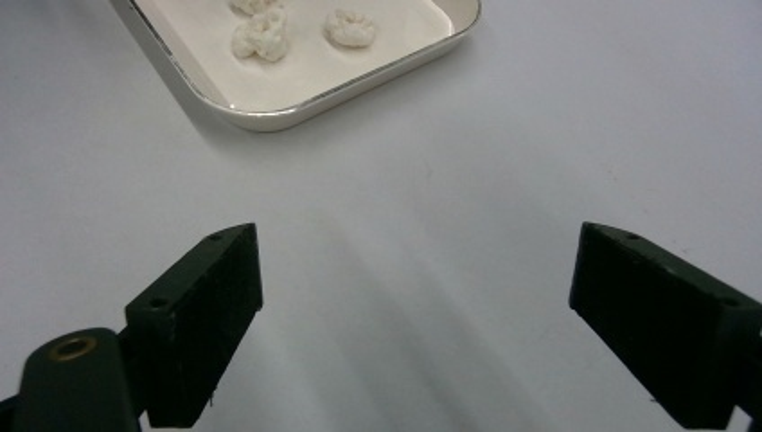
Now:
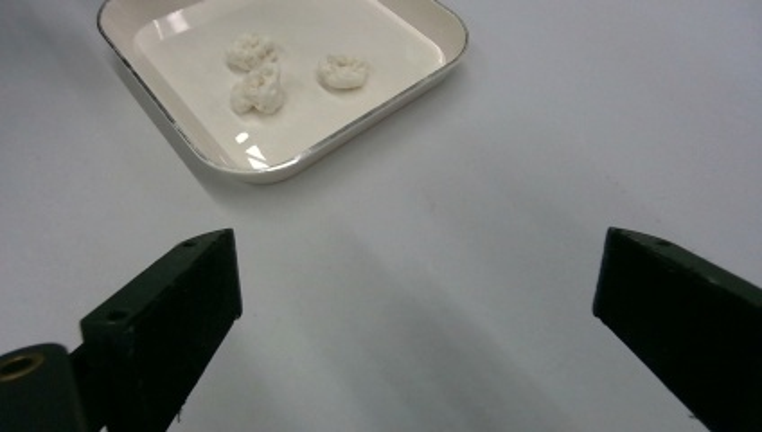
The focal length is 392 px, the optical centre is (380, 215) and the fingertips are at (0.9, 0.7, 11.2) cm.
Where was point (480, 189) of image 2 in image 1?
[478, 163]
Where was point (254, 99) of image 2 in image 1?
[257, 44]
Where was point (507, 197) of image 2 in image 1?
[504, 173]
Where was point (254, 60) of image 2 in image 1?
[259, 4]
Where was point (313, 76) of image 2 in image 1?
[319, 30]
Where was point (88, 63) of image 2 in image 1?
out of view
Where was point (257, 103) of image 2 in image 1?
[260, 48]
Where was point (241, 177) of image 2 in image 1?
[236, 119]
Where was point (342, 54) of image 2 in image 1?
[351, 10]
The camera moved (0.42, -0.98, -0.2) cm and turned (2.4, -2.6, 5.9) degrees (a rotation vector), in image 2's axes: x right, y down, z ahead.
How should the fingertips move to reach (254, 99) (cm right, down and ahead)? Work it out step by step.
In image 1: (257, 44)
Lens distortion: small, but the point shifts too little to triangulate reliably
Depth by eye ≈ 18.1 cm
Right of the camera = (x - centre x) * depth / focal length = (254 - 380) * 18.1 / 392 = -5.8 cm
Down from the camera = (y - centre y) * depth / focal length = (99 - 215) * 18.1 / 392 = -5.4 cm
Offset = (right, down, depth) - fingertips = (-5.8, -5.4, 18.1) - (0.9, 0.7, 11.2) = (-6.7, -6.1, 6.9) cm
Is that point where the fingertips would close? no
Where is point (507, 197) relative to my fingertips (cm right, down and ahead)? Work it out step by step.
In image 1: (504, 173)
Lens distortion: small
With the camera's turn undone = (504, 173) rotated by (-2.4, 2.6, -5.9) degrees = (519, 175)
Disparity in y = 175 - 197 = -22 px
Pixels from centre = 175 - 215 = -40 px
Depth = (focal length * move down - pixels from centre * move ahead) / disparity = (392 * (-0.98) - (-40) * (-0.2)) / (-22) = (-384.16 - 8) / (-22) = -392.16 / (-22) = 17.8 cm
Right of the camera = (x - centre x) * depth / focal length = (507 - 380) * 17.8 / 392 = 5.8 cm
Down from the camera = (y - centre y) * depth / focal length = (197 - 215) * 17.8 / 392 = -0.8 cm
Offset = (right, down, depth) - fingertips = (5.8, -0.8, 17.8) - (0.9, 0.7, 11.2) = (4.9, -1.5, 6.6) cm
Is that point where the fingertips would close? no
